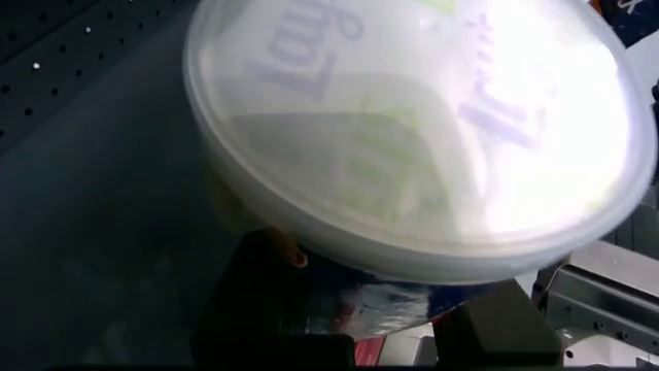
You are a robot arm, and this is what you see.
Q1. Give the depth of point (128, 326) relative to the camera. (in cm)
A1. 21 cm

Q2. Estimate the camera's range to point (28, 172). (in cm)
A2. 25 cm

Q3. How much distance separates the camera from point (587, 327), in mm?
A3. 396 mm

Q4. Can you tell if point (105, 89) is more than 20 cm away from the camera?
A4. yep

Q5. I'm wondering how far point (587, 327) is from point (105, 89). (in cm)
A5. 57 cm

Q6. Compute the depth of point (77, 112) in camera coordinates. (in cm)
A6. 28 cm

